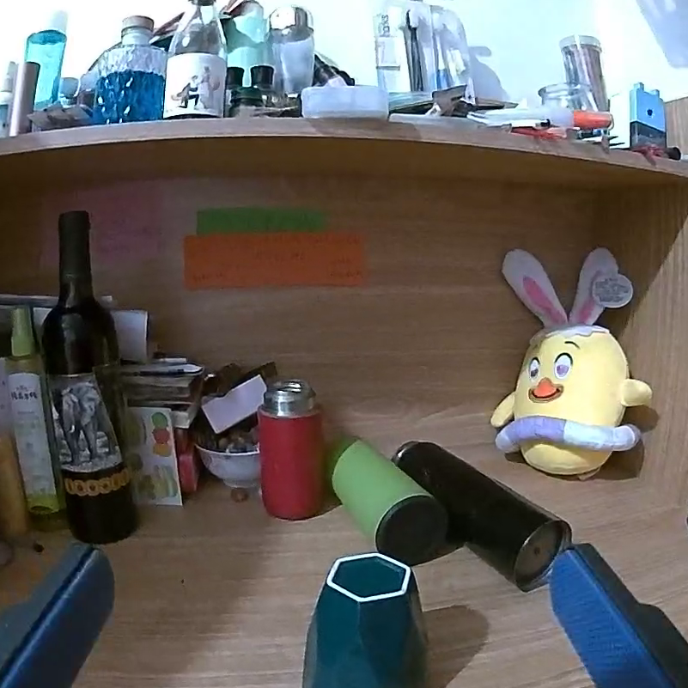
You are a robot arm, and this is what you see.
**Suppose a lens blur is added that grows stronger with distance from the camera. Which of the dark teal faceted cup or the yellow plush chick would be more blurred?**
the yellow plush chick

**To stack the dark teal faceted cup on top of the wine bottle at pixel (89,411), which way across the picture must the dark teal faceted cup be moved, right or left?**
left

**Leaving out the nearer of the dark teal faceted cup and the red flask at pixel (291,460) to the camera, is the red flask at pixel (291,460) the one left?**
yes

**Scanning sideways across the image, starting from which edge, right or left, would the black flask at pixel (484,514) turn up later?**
left

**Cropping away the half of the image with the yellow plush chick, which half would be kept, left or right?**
left

